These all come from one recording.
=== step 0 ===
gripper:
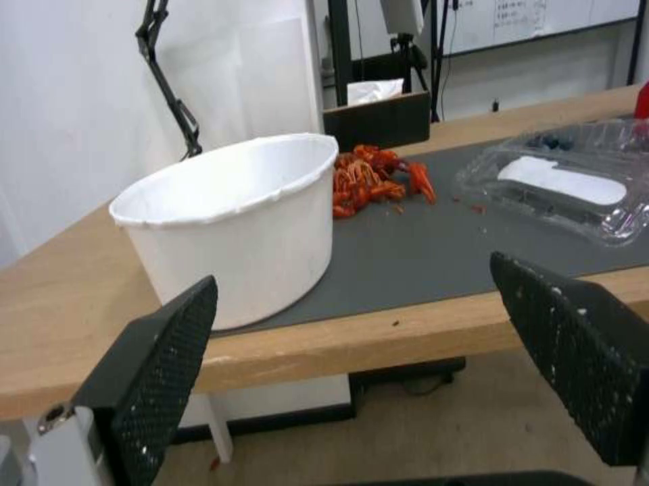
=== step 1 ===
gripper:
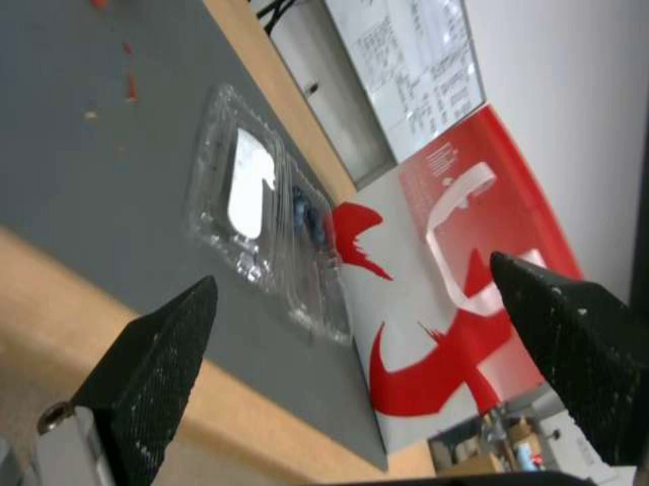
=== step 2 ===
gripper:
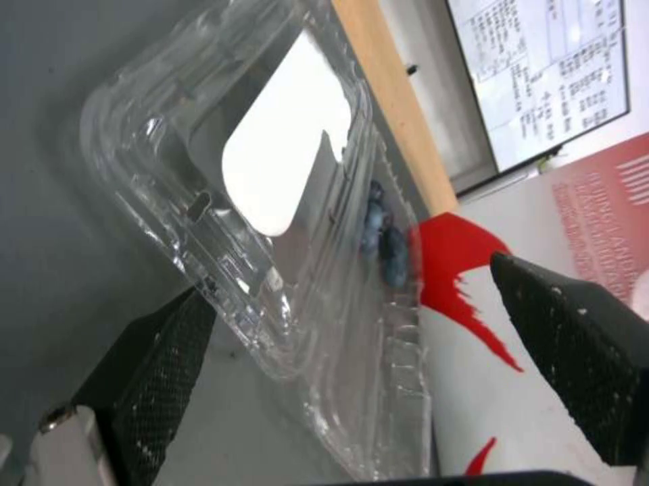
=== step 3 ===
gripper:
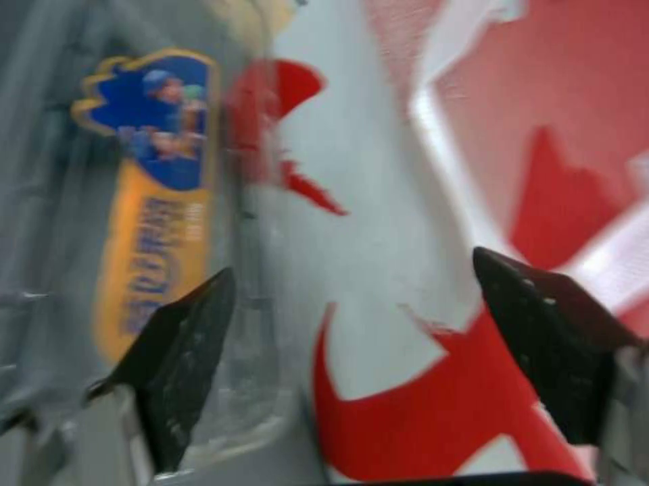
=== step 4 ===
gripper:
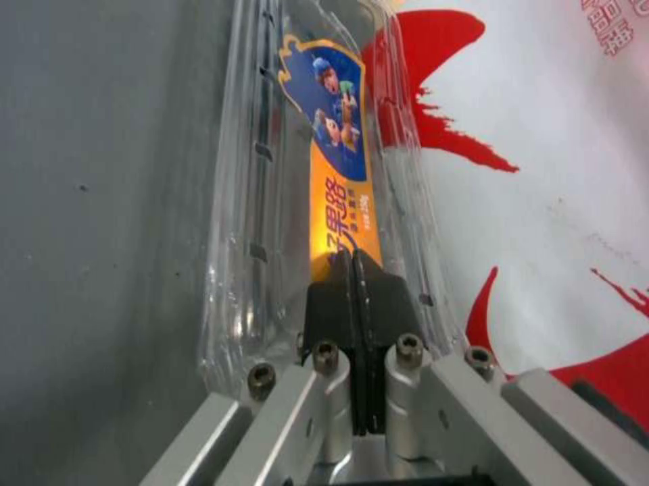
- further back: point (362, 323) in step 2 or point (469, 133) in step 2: Point (469, 133) in step 2.
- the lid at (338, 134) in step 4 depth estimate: 17.1 cm.
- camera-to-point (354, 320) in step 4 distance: 11.2 cm.
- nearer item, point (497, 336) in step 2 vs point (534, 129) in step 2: Point (497, 336) in step 2.
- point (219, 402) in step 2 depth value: 13.1 cm.
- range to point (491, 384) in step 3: 18.7 cm.
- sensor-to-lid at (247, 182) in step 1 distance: 36.4 cm.
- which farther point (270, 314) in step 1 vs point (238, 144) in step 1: Point (238, 144) in step 1.
